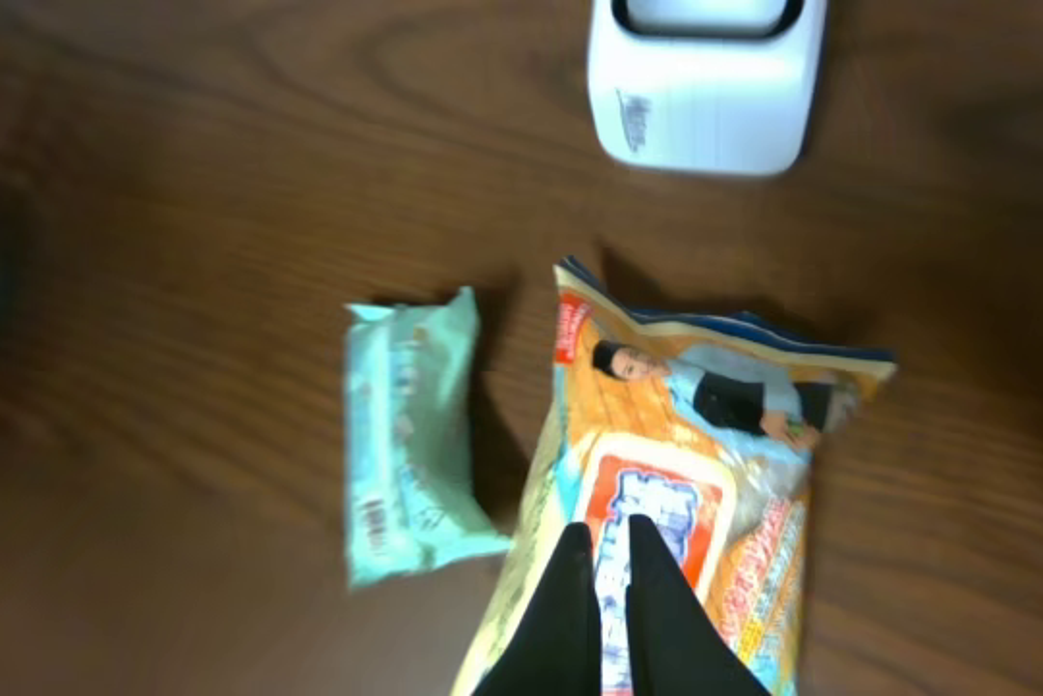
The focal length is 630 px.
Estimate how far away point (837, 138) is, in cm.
28.2
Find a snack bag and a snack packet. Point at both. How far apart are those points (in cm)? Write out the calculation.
Snack bag: pixel (700, 405), depth ≈ 21.2 cm
Snack packet: pixel (416, 521), depth ≈ 23.8 cm
Difference across the image ≈ 11.3 cm
Depth difference = 23.8 − 21.2 = 2.6 cm
Distance = √(difference across the image² + depth difference²) = √(11.3² + 2.6²) = 11.6 cm
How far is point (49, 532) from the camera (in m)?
0.313
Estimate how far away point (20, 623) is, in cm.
30.5
